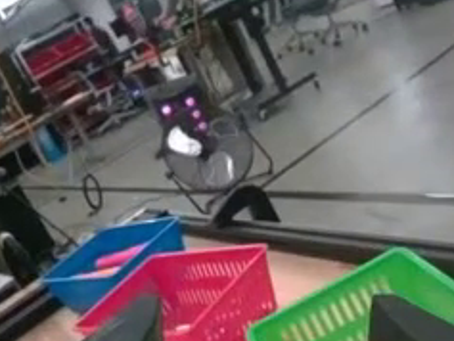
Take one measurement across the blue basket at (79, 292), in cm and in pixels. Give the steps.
Actual size ≈ 15.8 cm
Opposite edges: (55, 294), (175, 218)
Apparent size = sqrt((175 - 55)^2 + (294 - 218)^2) = 142 px
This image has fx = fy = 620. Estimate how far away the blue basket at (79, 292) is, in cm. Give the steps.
Depth = focal length * actual size / apparent size = 620 * 15.8 / 142 = 69.0 cm
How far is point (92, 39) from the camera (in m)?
4.664
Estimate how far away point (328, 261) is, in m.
0.544
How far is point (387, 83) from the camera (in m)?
4.311
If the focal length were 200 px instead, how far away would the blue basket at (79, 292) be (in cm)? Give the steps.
Depth = focal length * actual size / apparent size = 200 * 15.8 / 142 = 22.3 cm
